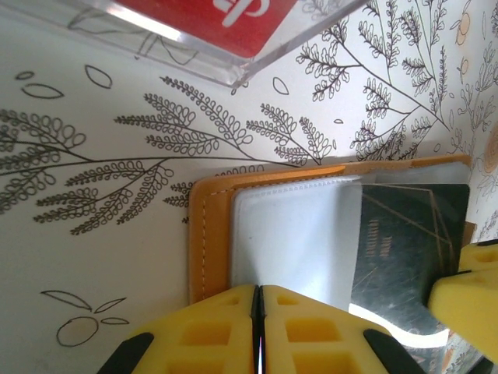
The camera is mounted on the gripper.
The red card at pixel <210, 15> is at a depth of 0.06m.
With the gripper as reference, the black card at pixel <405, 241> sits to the right.
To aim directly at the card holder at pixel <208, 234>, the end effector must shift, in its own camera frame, up.
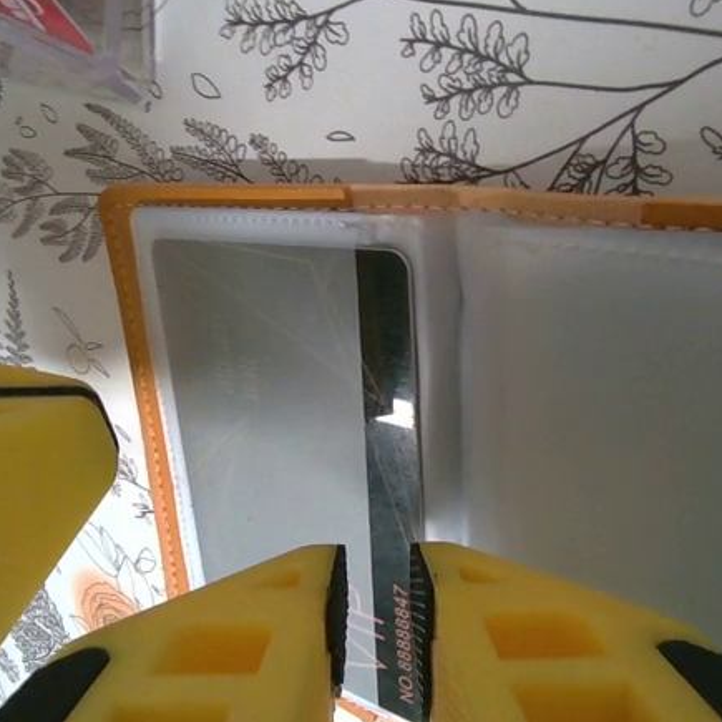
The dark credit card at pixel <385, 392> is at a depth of 0.10m.
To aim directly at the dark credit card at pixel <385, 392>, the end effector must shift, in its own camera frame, up.
